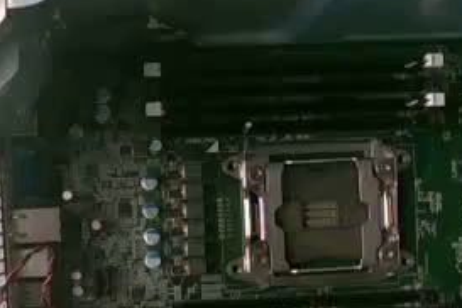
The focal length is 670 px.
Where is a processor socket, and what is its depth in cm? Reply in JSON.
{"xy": [320, 202], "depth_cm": 35.9}
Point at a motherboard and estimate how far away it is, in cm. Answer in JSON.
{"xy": [305, 283], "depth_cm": 36.0}
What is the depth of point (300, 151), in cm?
35.9
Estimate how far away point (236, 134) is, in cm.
35.9
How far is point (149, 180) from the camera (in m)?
0.352
